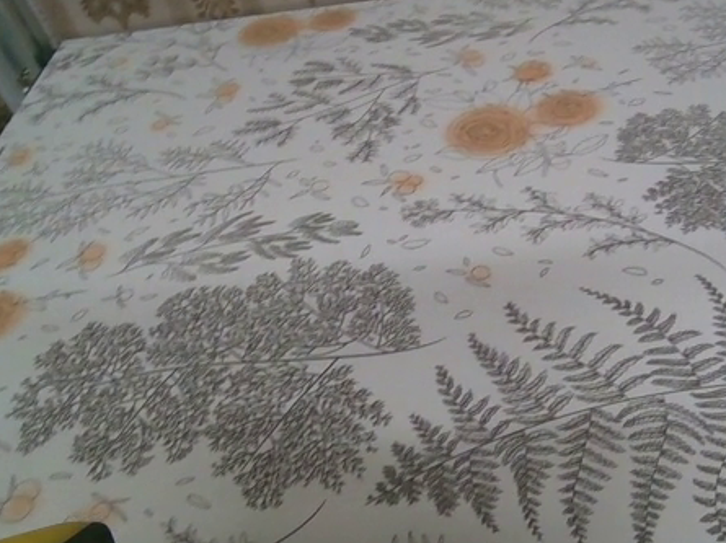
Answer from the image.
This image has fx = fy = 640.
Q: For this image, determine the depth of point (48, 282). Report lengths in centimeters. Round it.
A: The depth is 29cm.
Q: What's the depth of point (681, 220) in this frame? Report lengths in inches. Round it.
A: 10in from the camera.
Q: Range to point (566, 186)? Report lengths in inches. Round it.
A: That's 11in.
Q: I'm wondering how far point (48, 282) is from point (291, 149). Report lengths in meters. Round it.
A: Close to 0.13m.
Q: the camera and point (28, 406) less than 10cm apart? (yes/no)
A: No.
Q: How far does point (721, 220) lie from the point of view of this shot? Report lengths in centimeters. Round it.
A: Somewhere near 25cm.
